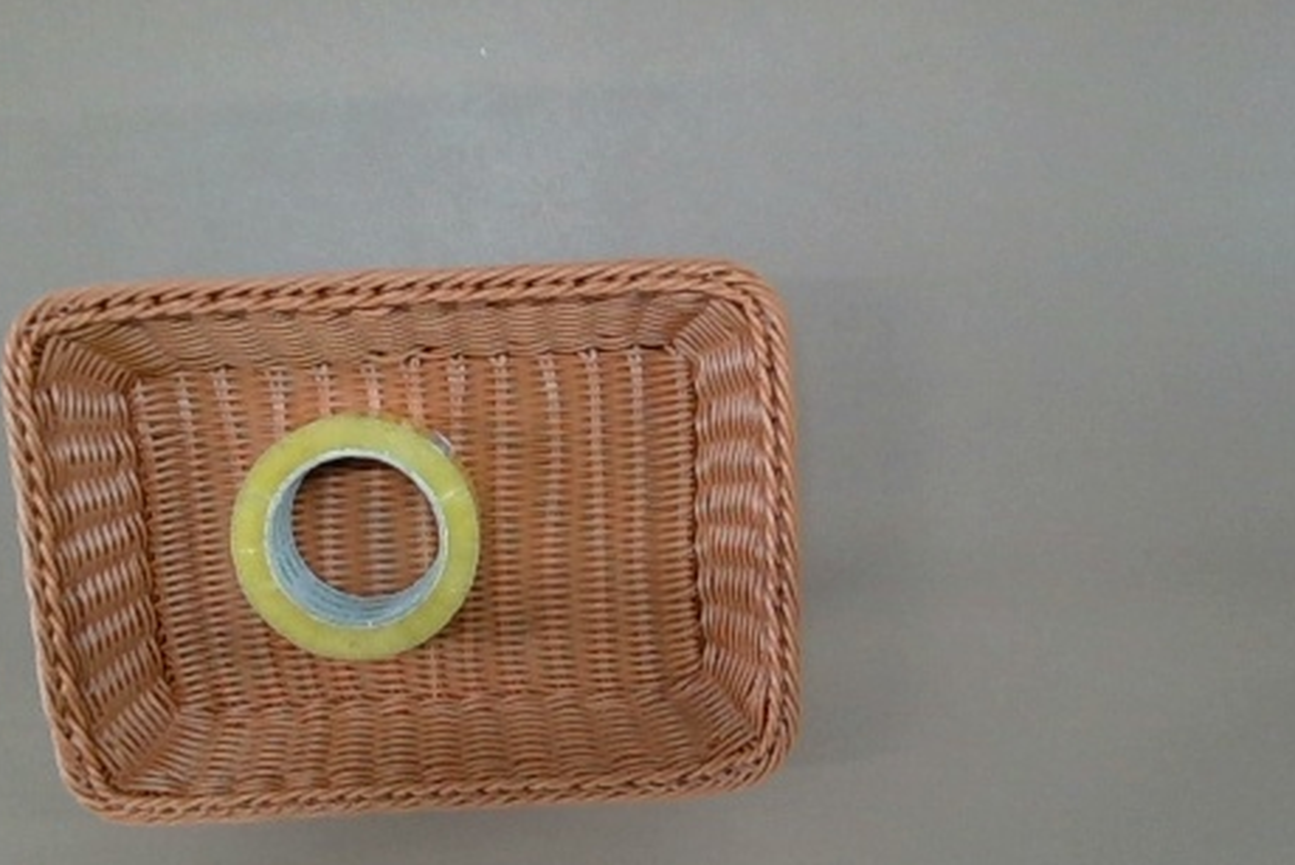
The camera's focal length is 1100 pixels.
Prompt: Planning a pinch grasp: is the tape narrower than the 10 inches finger gap? Answer yes or no.
Response: Yes

Prompt: I'd like the real length of the brown basket, please.
Response: 13.3 inches

Prompt: Give an estimate of the distance between the brown basket at (612, 660) and the tape at (336, 624).
Response: 5.5 inches

